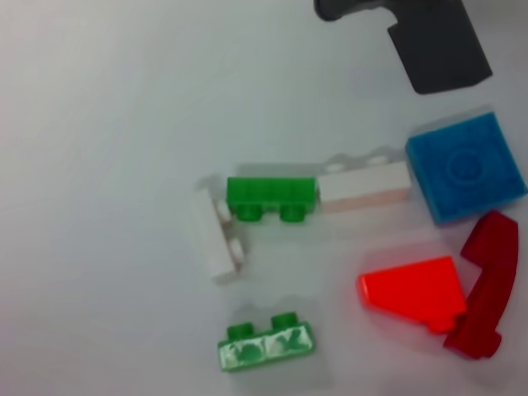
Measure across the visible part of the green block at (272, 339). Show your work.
Real span ≈ 3.1 cm
Edge pixels: (218, 352), (310, 331)
Apparent span = √((310 - 218)² + (352 - 331)²) = 94 px
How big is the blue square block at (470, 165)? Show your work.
Real span ≈ 3.4 cm
Edge pixels: (421, 186), (508, 149)
Apparent span = √((508 - 421)² + (186 - 149)²) = 95 px
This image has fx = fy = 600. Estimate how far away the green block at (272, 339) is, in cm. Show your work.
Distance = focal length · real span / apparent span = 600 · 3.1 / 94 = 19.8 cm
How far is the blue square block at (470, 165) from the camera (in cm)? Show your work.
Distance = focal length · real span / apparent span = 600 · 3.4 / 95 = 21.5 cm
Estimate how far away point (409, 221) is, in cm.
21.9
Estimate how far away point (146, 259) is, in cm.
22.3
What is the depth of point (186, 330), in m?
0.214
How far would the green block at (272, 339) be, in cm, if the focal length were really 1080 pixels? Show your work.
Distance = focal length · real span / apparent span = 1080 · 3.1 / 94 = 35.6 cm
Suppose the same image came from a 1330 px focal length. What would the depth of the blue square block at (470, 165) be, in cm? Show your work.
Distance = focal length · real span / apparent span = 1330 · 3.4 / 95 = 47.6 cm
